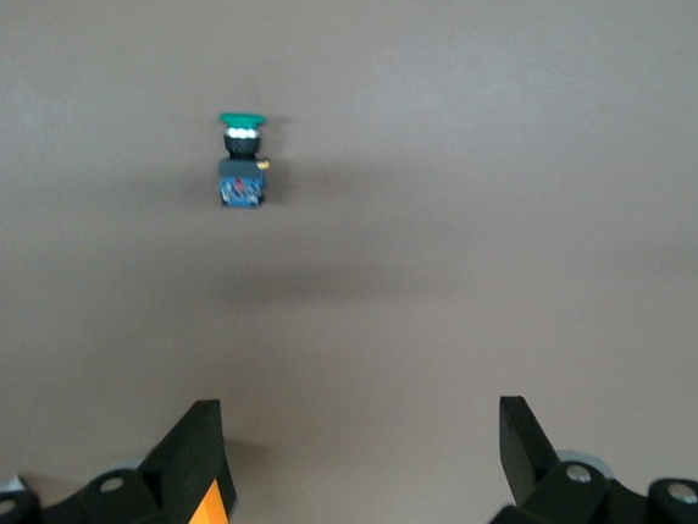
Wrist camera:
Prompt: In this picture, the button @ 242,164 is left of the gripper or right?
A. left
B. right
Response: A.

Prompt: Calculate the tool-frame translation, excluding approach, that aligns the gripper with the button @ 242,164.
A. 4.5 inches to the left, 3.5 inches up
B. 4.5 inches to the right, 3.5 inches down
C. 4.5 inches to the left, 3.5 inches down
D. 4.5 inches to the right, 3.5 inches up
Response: A.

